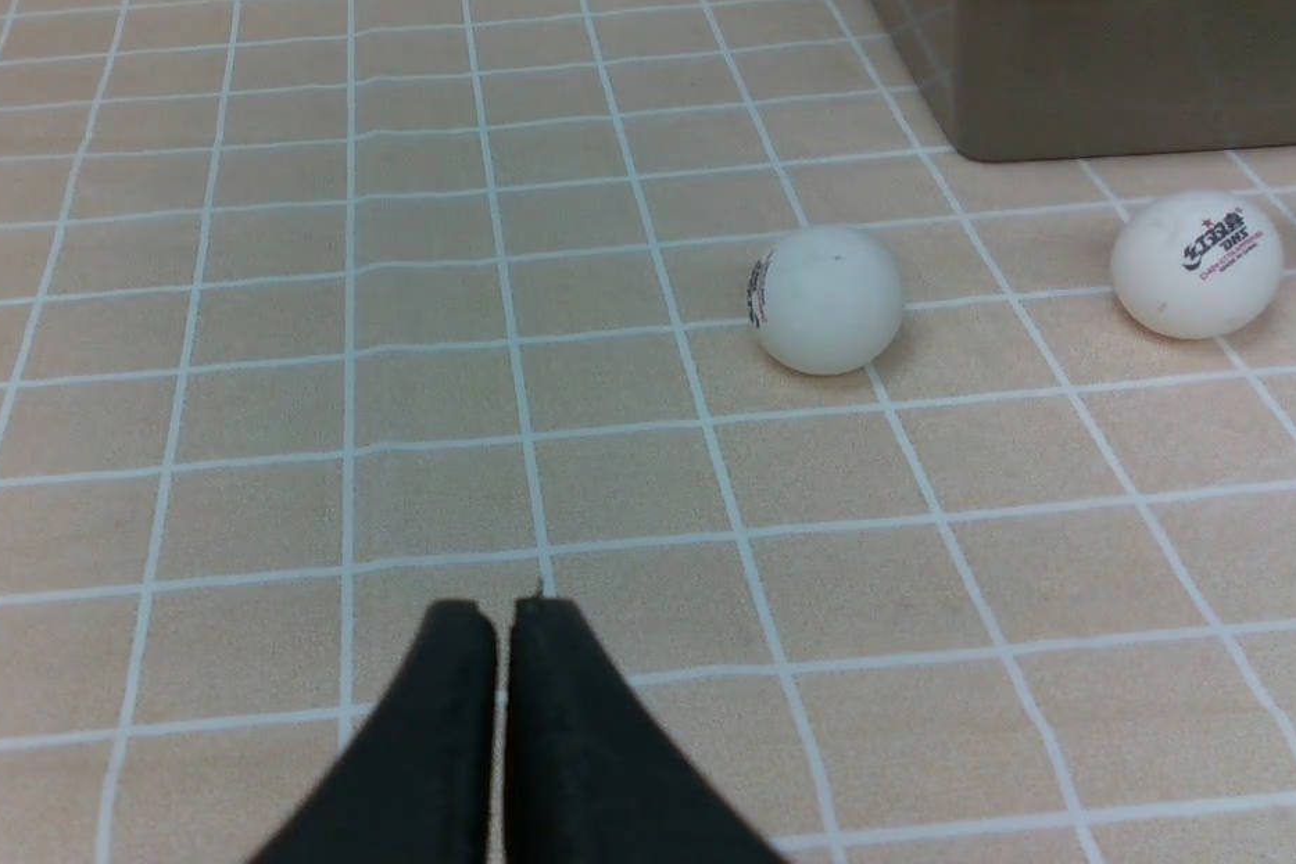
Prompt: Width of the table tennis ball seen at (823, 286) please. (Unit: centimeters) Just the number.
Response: 3.8

